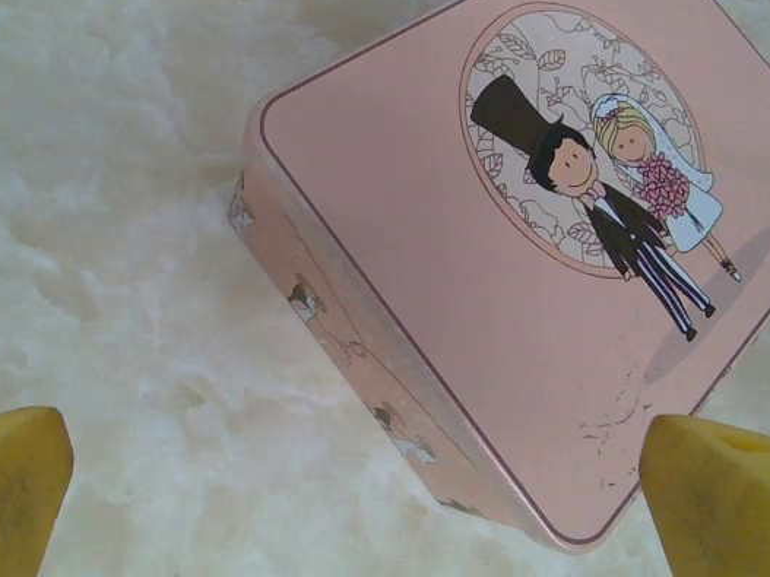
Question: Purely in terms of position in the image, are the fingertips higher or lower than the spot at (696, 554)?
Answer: Higher.

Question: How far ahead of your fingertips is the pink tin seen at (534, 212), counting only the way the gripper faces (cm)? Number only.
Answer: 12.1

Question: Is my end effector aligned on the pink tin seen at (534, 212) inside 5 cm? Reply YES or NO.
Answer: NO.

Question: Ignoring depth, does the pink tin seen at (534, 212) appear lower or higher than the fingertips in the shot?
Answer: Higher.

